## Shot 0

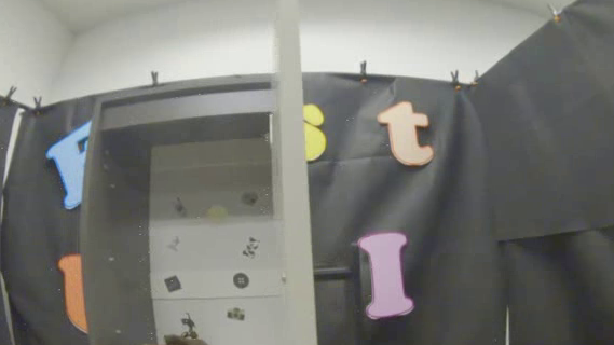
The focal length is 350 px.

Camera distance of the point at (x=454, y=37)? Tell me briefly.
Around 1.40m.
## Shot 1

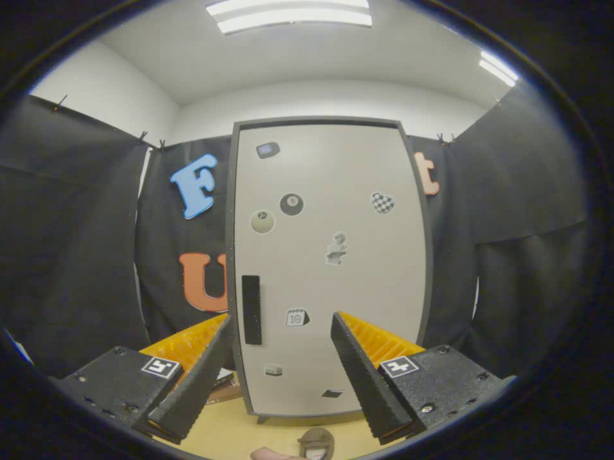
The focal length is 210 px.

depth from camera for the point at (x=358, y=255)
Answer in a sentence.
It's about 0.38m away.
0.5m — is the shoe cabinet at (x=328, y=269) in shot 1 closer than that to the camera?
yes
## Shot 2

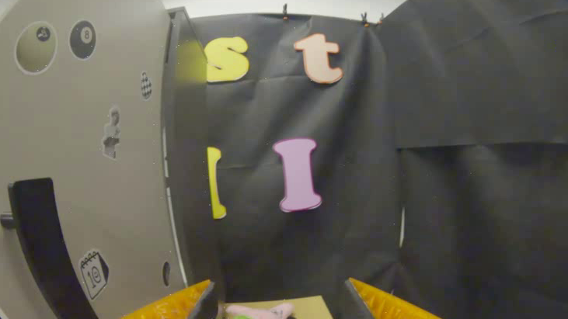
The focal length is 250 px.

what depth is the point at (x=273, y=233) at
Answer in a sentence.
The depth is 0.92m.
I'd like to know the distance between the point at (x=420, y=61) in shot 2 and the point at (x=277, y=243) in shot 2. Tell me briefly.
Roughly 0.98m.
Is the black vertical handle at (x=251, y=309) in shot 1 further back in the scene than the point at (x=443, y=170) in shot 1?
no
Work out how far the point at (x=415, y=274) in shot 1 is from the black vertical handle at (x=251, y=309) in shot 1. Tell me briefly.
Approximately 0.34m.
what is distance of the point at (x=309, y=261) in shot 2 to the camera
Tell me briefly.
0.92m, roughly.
